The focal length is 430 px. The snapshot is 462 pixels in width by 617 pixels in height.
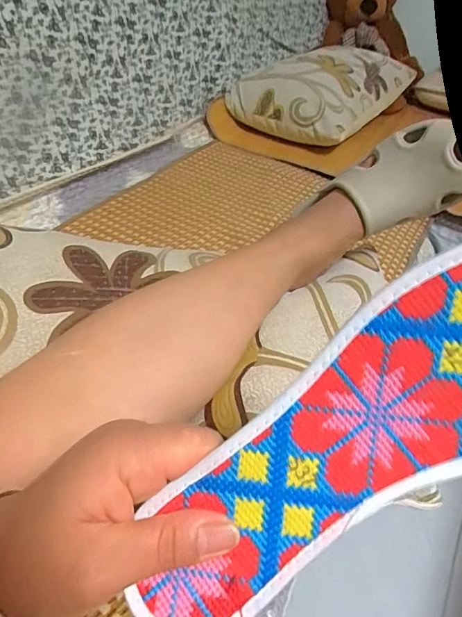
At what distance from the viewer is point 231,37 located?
1.154 meters

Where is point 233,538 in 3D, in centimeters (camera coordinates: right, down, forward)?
(0.1, 9.7, 18.1)

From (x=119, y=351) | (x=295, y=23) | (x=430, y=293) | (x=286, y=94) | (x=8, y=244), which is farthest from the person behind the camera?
(x=295, y=23)

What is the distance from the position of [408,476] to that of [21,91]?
82.5cm

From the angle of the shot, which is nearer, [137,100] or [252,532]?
[252,532]

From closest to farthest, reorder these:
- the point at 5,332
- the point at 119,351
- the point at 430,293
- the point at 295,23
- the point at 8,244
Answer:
the point at 430,293 → the point at 119,351 → the point at 5,332 → the point at 8,244 → the point at 295,23

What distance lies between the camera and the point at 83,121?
0.842 meters

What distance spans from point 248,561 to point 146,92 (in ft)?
3.298

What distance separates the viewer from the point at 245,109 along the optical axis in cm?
120.2

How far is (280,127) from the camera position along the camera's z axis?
1164 mm

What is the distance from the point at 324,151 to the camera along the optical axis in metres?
1.203

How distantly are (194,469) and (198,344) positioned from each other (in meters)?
0.225

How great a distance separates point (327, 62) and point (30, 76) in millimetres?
845

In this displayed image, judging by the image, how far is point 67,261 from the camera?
19.28 inches

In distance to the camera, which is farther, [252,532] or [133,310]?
[133,310]

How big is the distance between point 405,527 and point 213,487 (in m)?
0.827

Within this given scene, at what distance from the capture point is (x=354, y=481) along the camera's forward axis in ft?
0.595

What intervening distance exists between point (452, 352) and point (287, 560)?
0.366 feet

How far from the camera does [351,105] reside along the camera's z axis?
117.8cm

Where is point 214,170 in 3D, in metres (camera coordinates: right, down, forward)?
(-0.041, -0.330, 1.022)

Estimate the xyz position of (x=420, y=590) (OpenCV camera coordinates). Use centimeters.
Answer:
(35.0, 52.1, 79.1)

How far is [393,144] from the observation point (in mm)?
512

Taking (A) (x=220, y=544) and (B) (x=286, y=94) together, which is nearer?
(A) (x=220, y=544)
